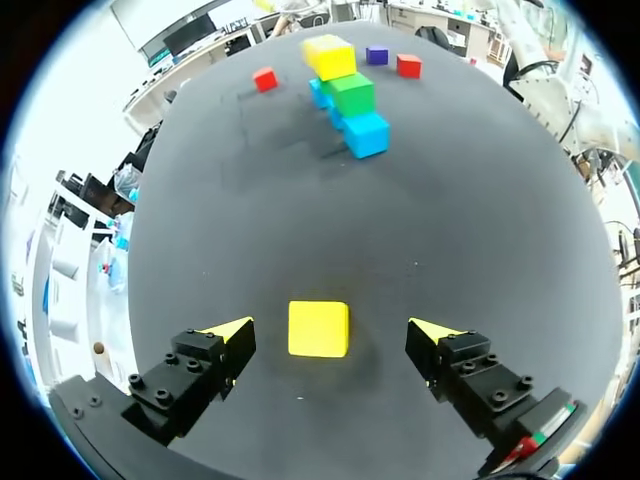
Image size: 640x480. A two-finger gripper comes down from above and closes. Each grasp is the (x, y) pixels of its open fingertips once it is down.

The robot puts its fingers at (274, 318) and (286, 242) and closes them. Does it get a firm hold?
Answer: No

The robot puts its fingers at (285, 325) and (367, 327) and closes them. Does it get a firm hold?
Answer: Yes

